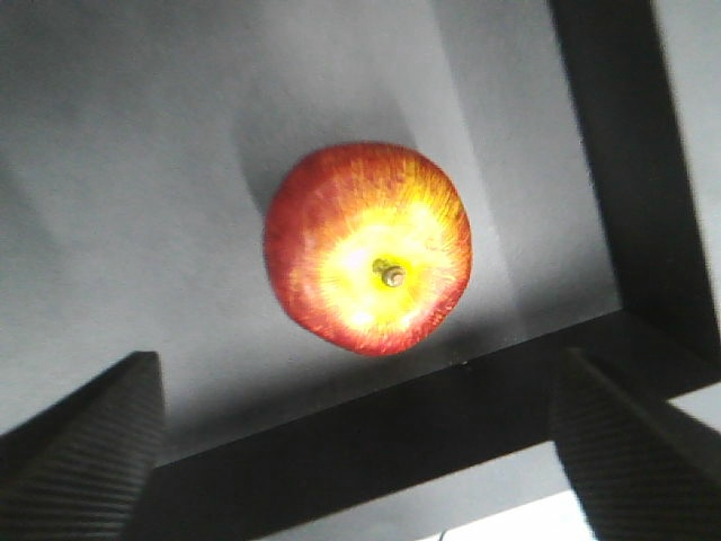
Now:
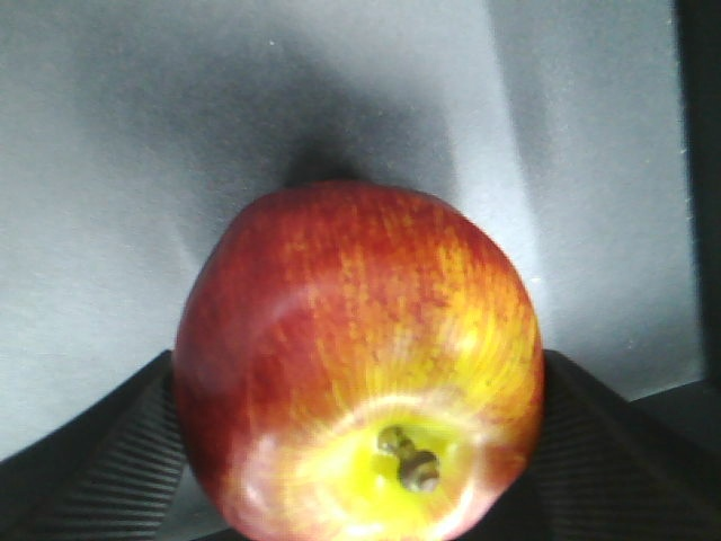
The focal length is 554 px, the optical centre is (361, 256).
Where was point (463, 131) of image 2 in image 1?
[435, 126]
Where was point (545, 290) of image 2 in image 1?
[498, 235]
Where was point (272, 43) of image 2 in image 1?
[315, 74]
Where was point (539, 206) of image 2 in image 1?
[488, 177]
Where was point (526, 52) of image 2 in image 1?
[471, 76]
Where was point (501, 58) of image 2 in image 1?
[456, 80]
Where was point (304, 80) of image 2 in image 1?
[334, 96]
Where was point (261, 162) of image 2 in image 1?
[307, 149]
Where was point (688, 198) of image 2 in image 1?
[588, 170]
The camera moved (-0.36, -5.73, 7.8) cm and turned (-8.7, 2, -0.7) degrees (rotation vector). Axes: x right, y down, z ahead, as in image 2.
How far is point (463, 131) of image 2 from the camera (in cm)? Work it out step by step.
Match in image 1: (435, 126)
Lens distortion: small
Corrected for the turn = (435, 126) rotated by (8.7, -2, 0.7) degrees = (421, 35)
Shift in y = 35 - 131 = -96 px
Pixels from centre = 35 - 256 = -221 px
Depth = (focal length * move down - pixels from centre * move ahead) / shift = (554 * (-5.73) - (-221) * 7.8) / (-96) = (-3174.42 - (-1723.8)) / (-96) = -1450.62 / (-96) = 15.1 cm
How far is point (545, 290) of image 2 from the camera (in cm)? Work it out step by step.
Match in image 1: (498, 235)
Lens distortion: small
Corrected for the turn = (498, 235) rotated by (8.7, -2, 0.7) degrees = (481, 152)
Shift in y = 152 - 290 = -138 px
Pixels from centre = 152 - 256 = -104 px
Depth = (focal length * move down - pixels from centre * move ahead) / shift = (554 * (-5.73) - (-104) * 7.8) / (-138) = (-3174.42 - (-811.2)) / (-138) = -2363.22 / (-138) = 17.1 cm
